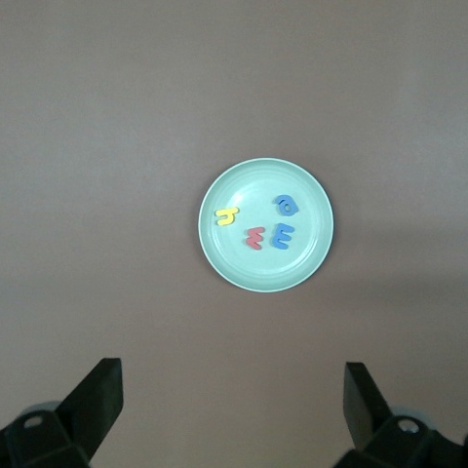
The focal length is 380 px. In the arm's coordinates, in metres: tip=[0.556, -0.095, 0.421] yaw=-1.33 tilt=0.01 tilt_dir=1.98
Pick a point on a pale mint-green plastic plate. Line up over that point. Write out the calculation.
Pale mint-green plastic plate: at (268, 265)
Where the gripper would land: (254, 253)
Offset right in the picture ≈ 0.021 m
Offset up in the picture ≈ -0.020 m
Picture right, in the arm's axes = (cos(yaw), sin(yaw)) = (cos(-1.33), sin(-1.33)) = (0.238, -0.971)
Picture up, in the arm's axes = (-sin(yaw), cos(yaw)) = (0.971, 0.238)
Move = offset right × picture right + offset up × picture up = 0.021 × (0.238, -0.971) + (-0.020) × (0.971, 0.238) = (-0.014, -0.025) m
New position = tip + move = (0.556, -0.095) + (-0.014, -0.025) = (0.542, -0.120) m
Length of the move = √((-0.014)² + (-0.025)²) = 0.029 m
Lined up already (within 0.02 m)? 0.029 ≥ 0.02, so no
